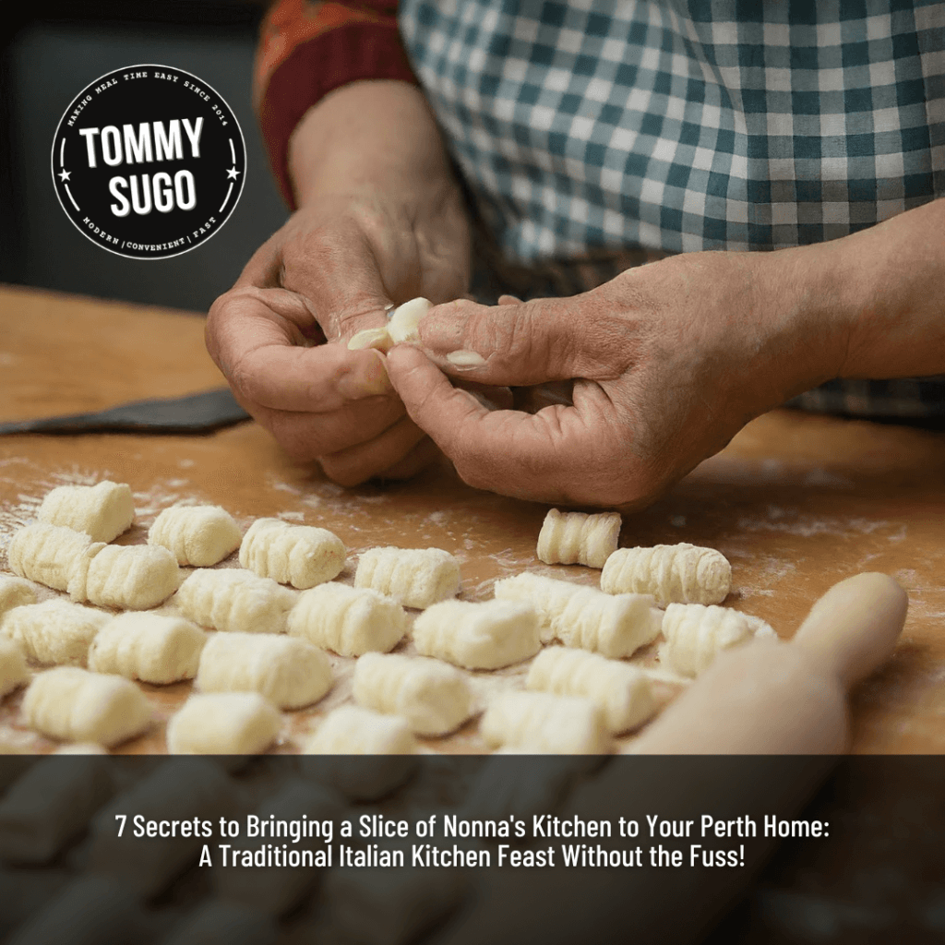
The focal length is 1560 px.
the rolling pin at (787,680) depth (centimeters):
57.6
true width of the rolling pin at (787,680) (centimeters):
5.0
